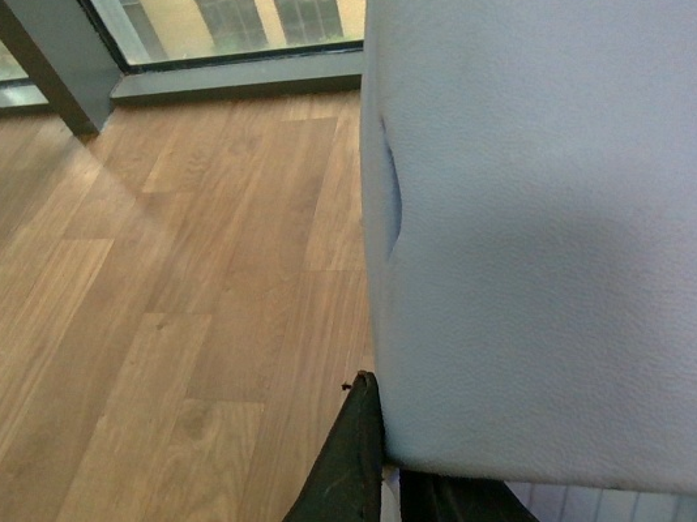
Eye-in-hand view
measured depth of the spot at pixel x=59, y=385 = 70 cm.
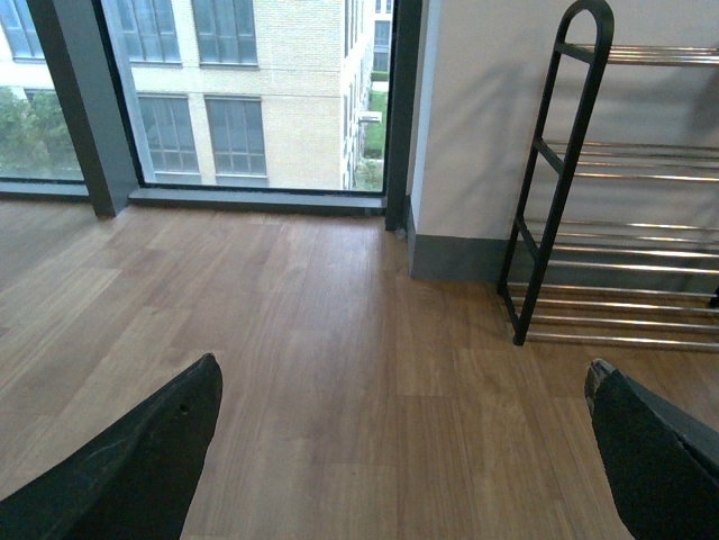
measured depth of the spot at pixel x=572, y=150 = 61 cm.
